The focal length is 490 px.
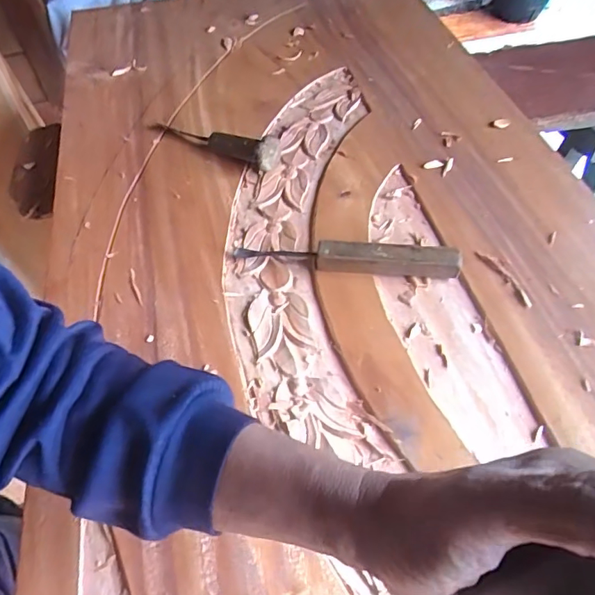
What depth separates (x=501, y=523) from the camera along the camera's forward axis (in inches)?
6.26

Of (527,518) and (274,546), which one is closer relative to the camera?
(527,518)

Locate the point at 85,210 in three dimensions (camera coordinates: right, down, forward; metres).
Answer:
(-0.239, -0.098, 0.552)

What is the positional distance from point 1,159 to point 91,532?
27.40 inches

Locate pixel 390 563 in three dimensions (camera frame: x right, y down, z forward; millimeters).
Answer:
(37, 106, 195)

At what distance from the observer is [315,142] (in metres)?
0.61

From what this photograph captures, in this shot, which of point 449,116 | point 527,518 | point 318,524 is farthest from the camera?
point 449,116

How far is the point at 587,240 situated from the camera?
49.8cm

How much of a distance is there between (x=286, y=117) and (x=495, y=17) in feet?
7.71

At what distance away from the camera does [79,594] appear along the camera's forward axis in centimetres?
33.7

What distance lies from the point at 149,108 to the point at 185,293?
32.2cm

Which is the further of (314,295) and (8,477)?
(314,295)

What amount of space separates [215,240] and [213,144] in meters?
0.15

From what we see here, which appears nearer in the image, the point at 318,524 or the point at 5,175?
the point at 318,524

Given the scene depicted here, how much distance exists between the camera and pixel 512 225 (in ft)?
1.68

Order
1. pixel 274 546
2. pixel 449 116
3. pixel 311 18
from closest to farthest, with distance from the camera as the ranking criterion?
pixel 274 546 → pixel 449 116 → pixel 311 18

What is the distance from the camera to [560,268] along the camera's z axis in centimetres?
47.8

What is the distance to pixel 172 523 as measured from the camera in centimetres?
26.6

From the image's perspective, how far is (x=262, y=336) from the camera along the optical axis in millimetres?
454

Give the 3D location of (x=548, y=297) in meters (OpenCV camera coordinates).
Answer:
(0.236, 0.000, 0.460)

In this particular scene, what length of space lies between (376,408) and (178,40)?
68.2 centimetres

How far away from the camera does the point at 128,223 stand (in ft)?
1.78

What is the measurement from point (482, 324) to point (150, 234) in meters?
0.35
